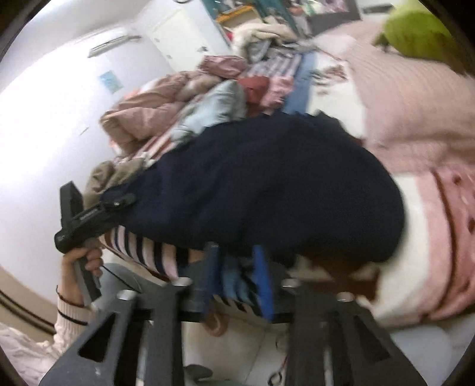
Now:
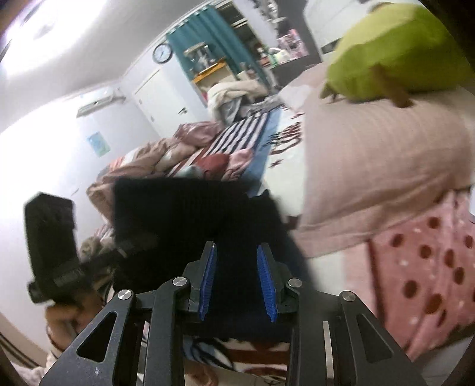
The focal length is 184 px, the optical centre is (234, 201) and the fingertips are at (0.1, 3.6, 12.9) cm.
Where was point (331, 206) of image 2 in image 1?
[405, 130]
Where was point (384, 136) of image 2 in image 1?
[447, 88]
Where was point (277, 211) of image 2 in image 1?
[342, 129]
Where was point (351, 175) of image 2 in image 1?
[423, 108]
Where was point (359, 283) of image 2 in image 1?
[434, 207]
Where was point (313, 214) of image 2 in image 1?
[386, 133]
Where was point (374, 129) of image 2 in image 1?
[437, 80]
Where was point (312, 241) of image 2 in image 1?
[385, 158]
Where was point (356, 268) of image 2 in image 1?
[429, 193]
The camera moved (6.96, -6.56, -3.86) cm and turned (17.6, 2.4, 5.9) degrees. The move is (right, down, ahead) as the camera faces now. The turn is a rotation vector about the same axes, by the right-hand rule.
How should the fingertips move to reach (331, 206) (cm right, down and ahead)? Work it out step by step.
Same point in image 1: (405, 130)
Lens distortion: too large to triangulate
Estimated depth ≈ 20.0 cm
Right of the camera ≈ 11.8 cm
Down from the camera ≈ 0.6 cm
Offset = (right, down, depth) - fingertips = (11.8, 0.6, 20.0) - (0.1, 3.6, 12.9) = (11.7, -3.0, 7.1) cm
Is that point where the fingertips would close? no
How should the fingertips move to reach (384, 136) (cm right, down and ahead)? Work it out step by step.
Same point in image 1: (447, 88)
Lens distortion: too large to triangulate
Estimated depth ≈ 15.4 cm
Right of the camera ≈ 18.2 cm
Down from the camera ≈ -7.9 cm
Offset = (right, down, depth) - fingertips = (18.2, -7.9, 15.4) - (0.1, 3.6, 12.9) = (18.1, -11.5, 2.5) cm
Is that point where the fingertips would close? no
